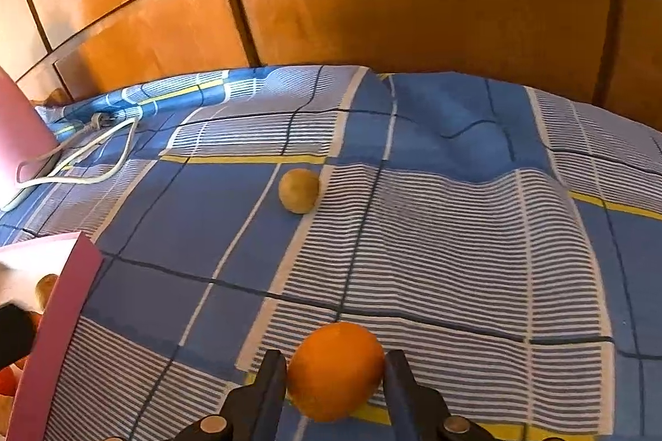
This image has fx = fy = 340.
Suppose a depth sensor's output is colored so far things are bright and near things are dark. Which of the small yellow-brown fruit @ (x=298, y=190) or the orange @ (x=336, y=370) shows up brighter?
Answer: The small yellow-brown fruit
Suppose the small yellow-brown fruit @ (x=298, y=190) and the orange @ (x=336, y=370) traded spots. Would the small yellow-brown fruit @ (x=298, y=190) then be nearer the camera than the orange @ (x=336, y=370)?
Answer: Yes
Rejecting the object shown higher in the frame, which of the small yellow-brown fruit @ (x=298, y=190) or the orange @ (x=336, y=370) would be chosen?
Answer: The orange
